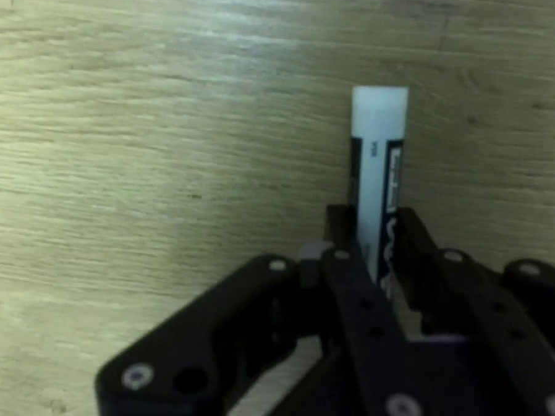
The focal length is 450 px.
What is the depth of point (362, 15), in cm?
15.5
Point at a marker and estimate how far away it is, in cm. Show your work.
Location: (379, 104)
Edges: (350, 189), (398, 192)
Apparent size = sqrt((398 - 350)^2 + (192 - 189)^2) = 48 px
Real size: about 1.6 cm
Distance from the camera = focal length * real size / apparent size = 450 * 1.6 / 48 = 15.0 cm
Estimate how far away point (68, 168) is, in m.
0.17
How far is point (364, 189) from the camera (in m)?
0.15
